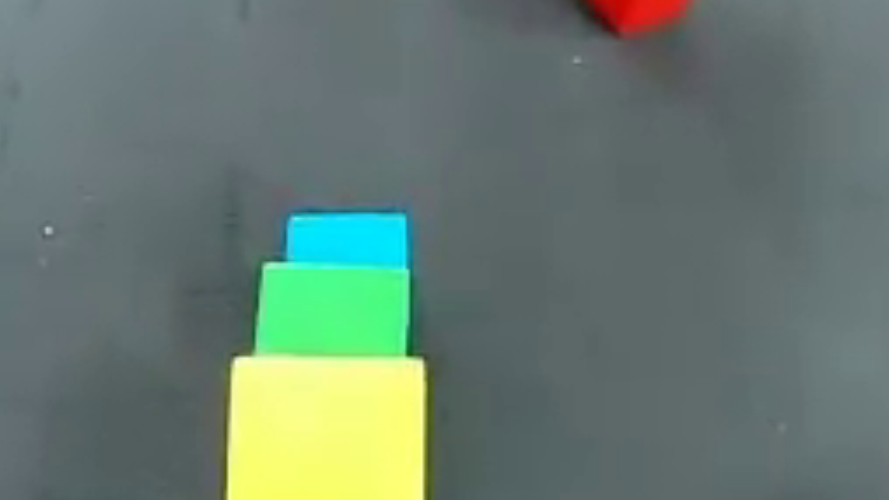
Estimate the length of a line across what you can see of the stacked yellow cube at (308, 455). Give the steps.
Real size ≈ 3.1 cm
Opposite edges: (230, 453), (426, 458)
Size in the image = √((426 - 230)² + (458 - 453)²) = 196 px
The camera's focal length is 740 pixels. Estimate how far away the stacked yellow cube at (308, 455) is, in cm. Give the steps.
Depth = focal length · real size / size in the image = 740 · 3.1 / 196 = 11.7 cm
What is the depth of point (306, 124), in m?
0.224
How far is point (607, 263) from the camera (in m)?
0.210
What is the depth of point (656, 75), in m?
0.225
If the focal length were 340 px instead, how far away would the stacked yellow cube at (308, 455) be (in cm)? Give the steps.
Depth = focal length · real size / size in the image = 340 · 3.1 / 196 = 5.4 cm
